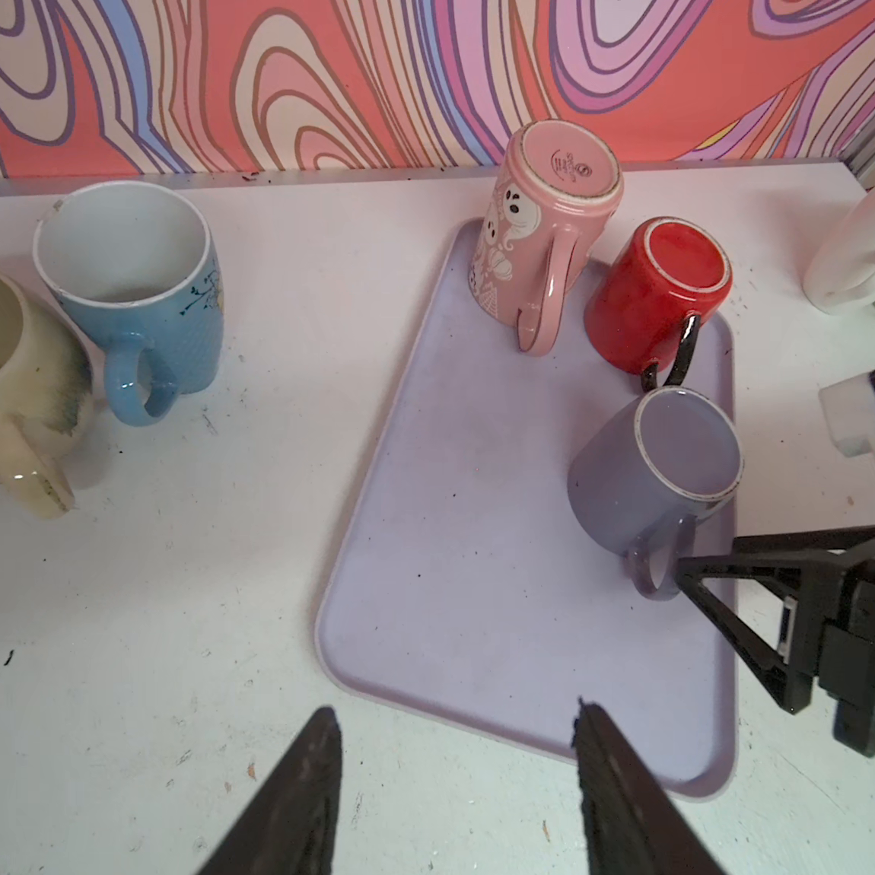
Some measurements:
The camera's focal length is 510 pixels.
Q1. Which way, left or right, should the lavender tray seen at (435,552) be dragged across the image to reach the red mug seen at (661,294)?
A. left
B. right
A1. B

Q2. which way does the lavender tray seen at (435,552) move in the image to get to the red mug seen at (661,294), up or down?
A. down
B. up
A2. B

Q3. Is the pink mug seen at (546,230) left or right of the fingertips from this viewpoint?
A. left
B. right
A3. B

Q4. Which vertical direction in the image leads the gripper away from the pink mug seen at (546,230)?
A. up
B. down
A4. B

